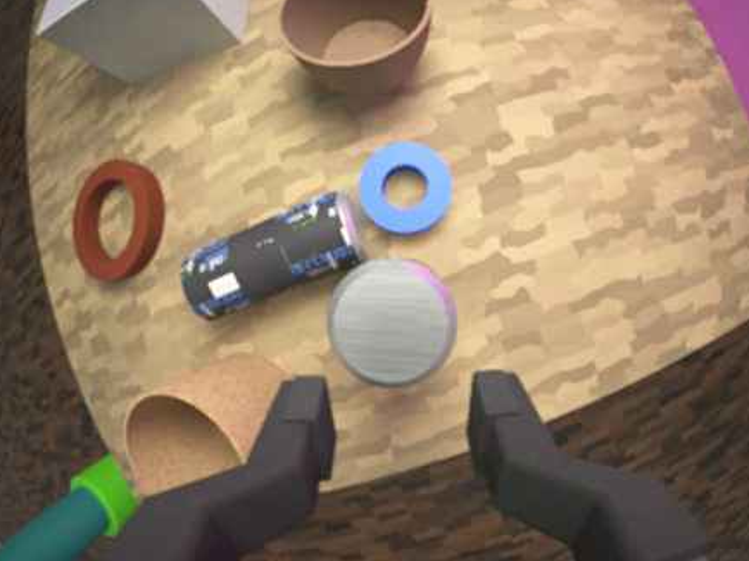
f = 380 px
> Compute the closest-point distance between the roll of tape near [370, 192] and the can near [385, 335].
roughly 1.8 centimeters
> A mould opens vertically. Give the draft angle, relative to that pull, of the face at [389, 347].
roughly 90°
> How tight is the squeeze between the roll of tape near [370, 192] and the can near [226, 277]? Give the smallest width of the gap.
roughly 0.6 centimeters
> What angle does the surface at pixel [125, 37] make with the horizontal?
roughly 90°
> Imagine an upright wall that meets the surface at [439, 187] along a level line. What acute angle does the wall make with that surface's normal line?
roughly 0°
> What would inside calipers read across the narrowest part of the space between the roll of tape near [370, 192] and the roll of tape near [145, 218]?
roughly 18.0 centimeters
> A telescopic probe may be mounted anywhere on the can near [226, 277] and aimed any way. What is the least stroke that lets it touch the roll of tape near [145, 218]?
roughly 5.6 centimeters
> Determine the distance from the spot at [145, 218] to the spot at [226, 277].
roughly 11.5 centimeters
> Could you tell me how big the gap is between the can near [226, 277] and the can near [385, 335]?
roughly 0.9 centimeters
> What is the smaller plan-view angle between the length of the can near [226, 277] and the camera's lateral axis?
roughly 19°
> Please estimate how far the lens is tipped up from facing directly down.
roughly 8°
